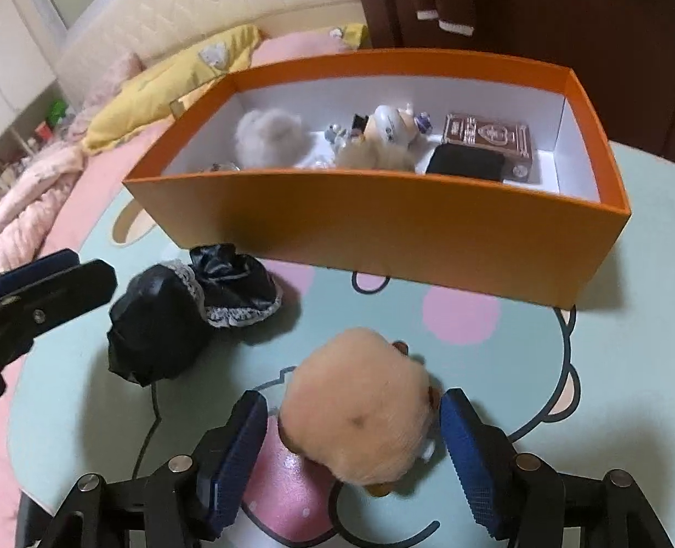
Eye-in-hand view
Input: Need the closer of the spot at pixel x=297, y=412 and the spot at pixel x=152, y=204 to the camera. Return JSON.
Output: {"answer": "spot at pixel x=297, y=412"}
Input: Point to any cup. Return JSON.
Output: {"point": null}
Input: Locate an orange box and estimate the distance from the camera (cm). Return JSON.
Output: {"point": [386, 226], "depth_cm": 13.5}
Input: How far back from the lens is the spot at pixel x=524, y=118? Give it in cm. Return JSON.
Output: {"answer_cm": 18.0}
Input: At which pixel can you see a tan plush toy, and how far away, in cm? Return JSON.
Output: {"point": [359, 413], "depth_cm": 10.9}
